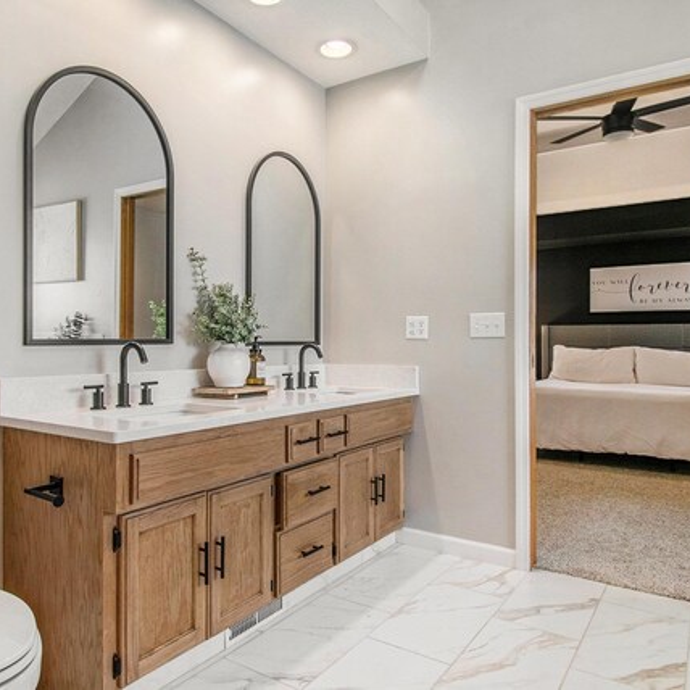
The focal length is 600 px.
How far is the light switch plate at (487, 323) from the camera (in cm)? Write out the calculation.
Endpoints: (469, 325), (505, 325)
True size ≈ 17.1 cm
Apparent size = 505 - 469 = 36 px
Depth = focal length * true size / apparent size = 600 * 17.1 / 36 = 285.0 cm
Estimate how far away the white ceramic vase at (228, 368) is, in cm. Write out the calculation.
Endpoints: (227, 343), (227, 388)
True size ≈ 18.3 cm
Apparent size = 388 - 343 = 45 px
Depth = focal length * true size / apparent size = 600 * 18.3 / 45 = 244.0 cm
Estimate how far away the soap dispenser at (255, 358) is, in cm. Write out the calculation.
Endpoints: (257, 336), (252, 386)
True size ≈ 22.3 cm
Apparent size = sqrt((257 - 252)^2 + (386 - 336)^2) = 50 px
Depth = focal length * true size / apparent size = 600 * 22.3 / 50 = 267.6 cm
